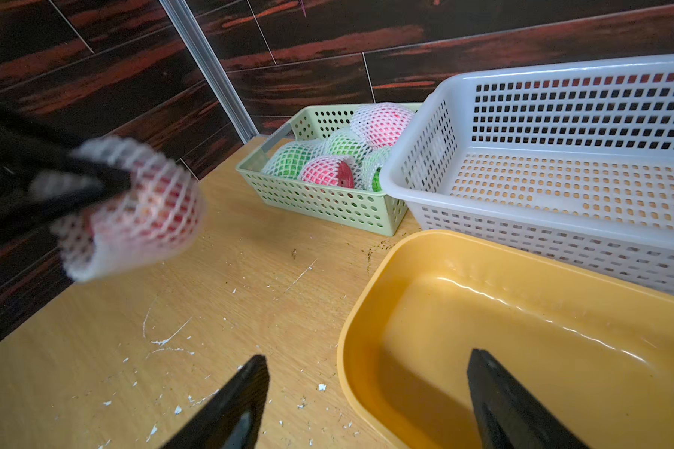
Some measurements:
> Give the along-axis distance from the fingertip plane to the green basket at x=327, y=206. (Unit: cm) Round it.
28 centimetres
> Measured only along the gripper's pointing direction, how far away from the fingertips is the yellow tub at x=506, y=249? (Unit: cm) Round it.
12 centimetres
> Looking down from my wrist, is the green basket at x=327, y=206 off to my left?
yes
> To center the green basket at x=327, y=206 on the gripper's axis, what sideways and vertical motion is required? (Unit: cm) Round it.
left 6 centimetres, down 6 centimetres
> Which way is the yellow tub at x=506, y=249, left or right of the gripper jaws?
right
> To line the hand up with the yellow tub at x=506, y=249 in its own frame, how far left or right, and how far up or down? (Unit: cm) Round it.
right 12 centimetres, down 3 centimetres
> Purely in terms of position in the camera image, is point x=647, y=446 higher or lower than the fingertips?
lower
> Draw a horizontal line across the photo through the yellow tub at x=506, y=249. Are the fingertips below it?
yes
